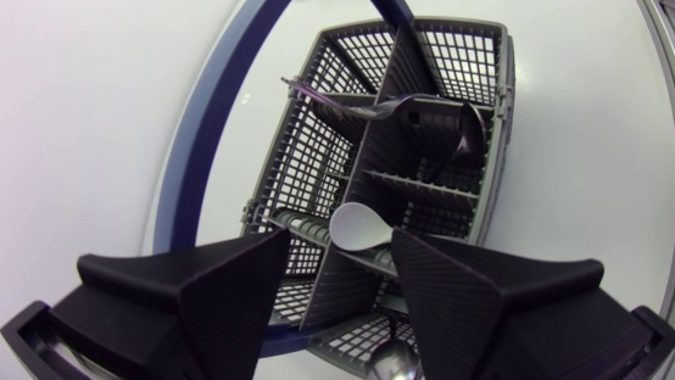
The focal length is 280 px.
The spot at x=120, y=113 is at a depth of 461 mm.
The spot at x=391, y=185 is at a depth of 191 mm.
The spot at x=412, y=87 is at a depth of 195 mm.
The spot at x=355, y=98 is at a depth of 195 mm.
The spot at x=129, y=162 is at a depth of 507 mm.
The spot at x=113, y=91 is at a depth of 434 mm.
